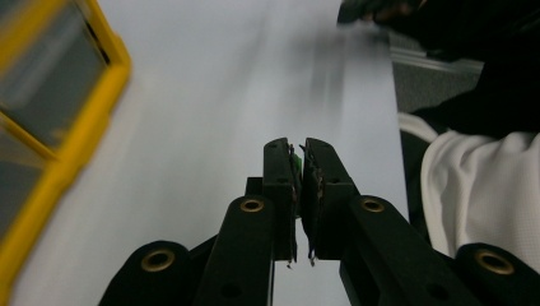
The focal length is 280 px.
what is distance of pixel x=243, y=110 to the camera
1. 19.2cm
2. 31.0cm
2. 31.0cm
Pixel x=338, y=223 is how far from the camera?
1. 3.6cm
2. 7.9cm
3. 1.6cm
2. 7.9cm
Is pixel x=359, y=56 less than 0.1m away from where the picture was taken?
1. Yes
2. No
2. No
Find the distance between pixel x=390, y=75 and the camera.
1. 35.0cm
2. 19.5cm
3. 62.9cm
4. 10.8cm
1. 35.0cm
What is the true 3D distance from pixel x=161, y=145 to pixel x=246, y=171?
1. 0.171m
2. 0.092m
2. 0.092m
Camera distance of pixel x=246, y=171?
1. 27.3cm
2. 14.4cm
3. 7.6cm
1. 27.3cm
